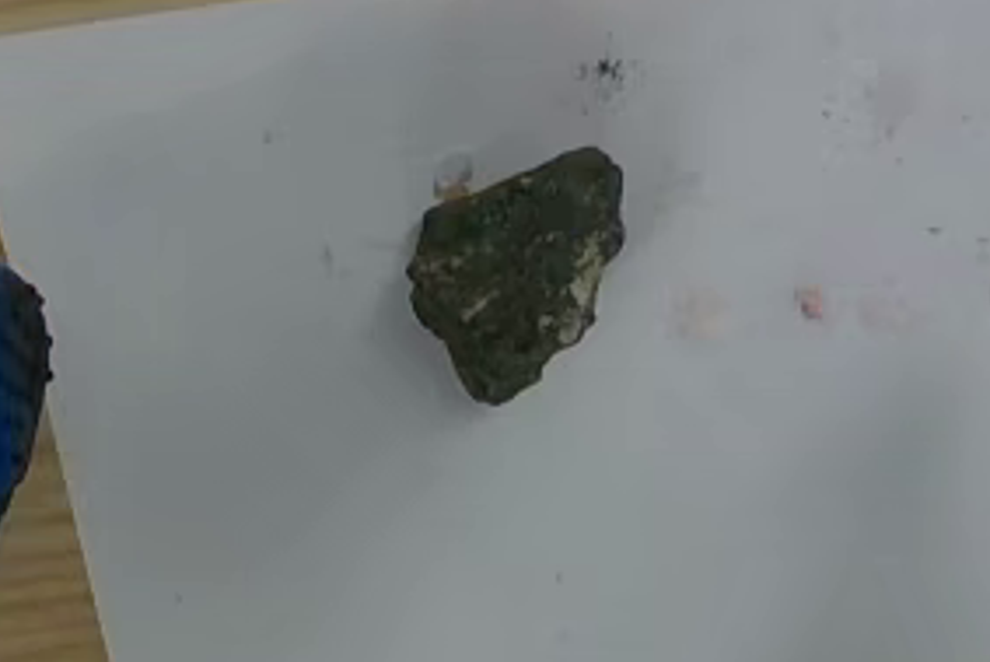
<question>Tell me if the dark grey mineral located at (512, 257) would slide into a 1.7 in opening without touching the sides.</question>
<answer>yes</answer>
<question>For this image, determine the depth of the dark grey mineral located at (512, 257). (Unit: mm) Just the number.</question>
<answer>140</answer>
